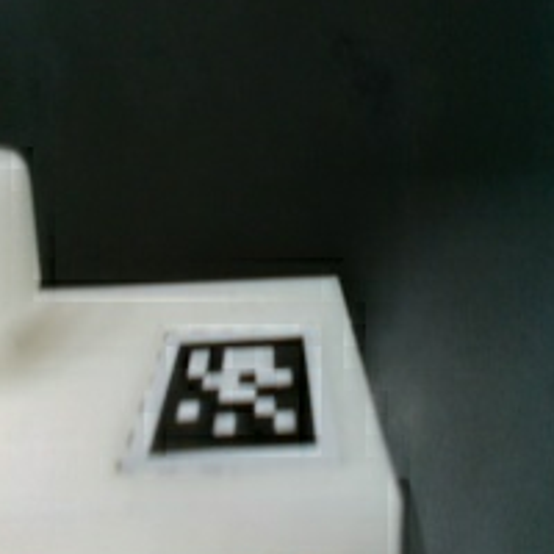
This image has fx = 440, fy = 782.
pixel (145, 120) depth from viewpoint: 3 inches
pixel (175, 114) ↔ pixel (547, 547) distance: 4 inches
pixel (162, 48) distance to camera: 3 inches
pixel (126, 112) z-depth: 3 inches
pixel (547, 547) camera range: 4 inches
distance from camera to pixel (328, 236): 4 inches
